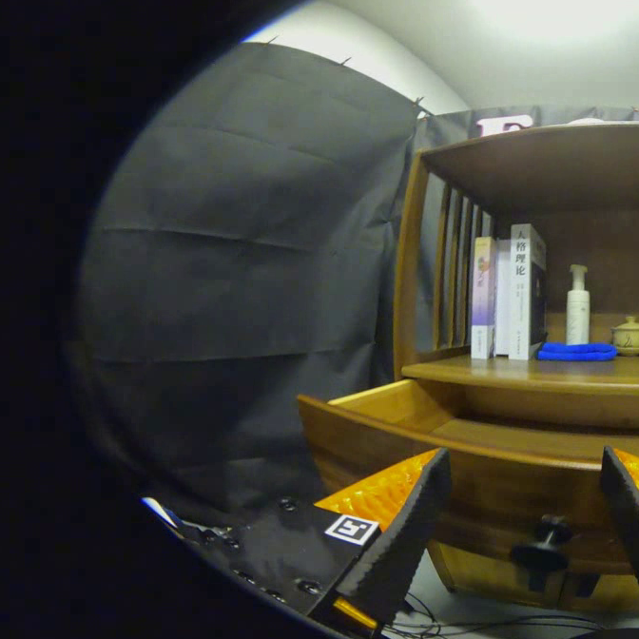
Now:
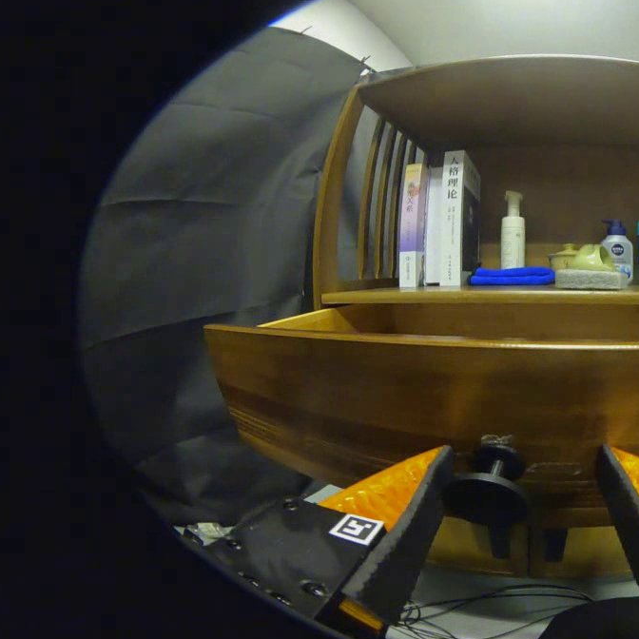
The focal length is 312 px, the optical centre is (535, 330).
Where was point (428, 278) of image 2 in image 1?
[498, 350]
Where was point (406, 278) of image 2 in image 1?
[478, 350]
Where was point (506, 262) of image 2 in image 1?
[571, 336]
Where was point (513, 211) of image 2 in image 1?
[579, 285]
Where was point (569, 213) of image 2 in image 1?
[631, 277]
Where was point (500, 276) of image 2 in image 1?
[566, 352]
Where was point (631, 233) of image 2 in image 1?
out of view
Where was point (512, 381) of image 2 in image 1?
[562, 489]
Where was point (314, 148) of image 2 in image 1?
[381, 199]
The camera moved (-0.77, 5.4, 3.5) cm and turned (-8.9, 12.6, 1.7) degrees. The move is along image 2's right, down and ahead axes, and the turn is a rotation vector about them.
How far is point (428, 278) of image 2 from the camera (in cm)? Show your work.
In image 1: (498, 350)
Lens distortion: too large to triangulate
Depth ≈ 49.3 cm
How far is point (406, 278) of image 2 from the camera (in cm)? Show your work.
In image 1: (478, 350)
Lens distortion: too large to triangulate
Depth ≈ 45.6 cm
